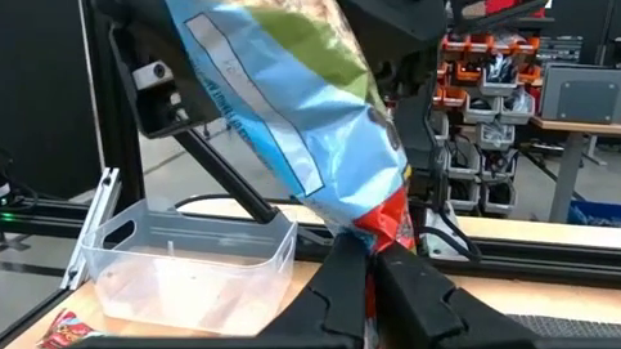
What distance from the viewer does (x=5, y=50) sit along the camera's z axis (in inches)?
90.81

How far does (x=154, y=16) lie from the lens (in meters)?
0.123

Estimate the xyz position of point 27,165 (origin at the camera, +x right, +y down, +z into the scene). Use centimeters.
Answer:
(-166.6, -5.2, 248.5)

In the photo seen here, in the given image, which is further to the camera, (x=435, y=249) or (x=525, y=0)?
(x=435, y=249)

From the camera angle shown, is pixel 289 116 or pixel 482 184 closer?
pixel 289 116

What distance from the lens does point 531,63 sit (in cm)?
190.4

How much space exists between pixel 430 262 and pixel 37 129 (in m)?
2.729

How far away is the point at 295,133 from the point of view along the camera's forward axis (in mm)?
95

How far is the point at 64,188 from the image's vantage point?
9.075 ft

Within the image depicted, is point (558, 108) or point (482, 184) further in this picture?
point (482, 184)

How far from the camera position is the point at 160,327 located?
403 millimetres

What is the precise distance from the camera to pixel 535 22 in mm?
1815

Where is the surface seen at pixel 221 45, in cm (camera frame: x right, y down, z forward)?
(-1.9, -2.8, 9.0)

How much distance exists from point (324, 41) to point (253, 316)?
349 millimetres

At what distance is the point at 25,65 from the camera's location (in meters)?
2.426

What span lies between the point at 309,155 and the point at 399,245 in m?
0.030

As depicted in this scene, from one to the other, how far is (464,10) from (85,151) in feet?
10.483

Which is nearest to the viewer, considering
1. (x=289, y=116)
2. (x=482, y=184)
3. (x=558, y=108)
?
(x=289, y=116)

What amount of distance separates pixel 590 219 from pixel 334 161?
9.057ft

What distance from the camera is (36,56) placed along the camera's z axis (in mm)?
2497

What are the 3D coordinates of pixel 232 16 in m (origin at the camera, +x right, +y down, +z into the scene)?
(-0.016, -0.033, 0.088)

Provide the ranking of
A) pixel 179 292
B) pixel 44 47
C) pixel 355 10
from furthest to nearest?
pixel 44 47
pixel 179 292
pixel 355 10

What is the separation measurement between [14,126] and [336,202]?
2.851m
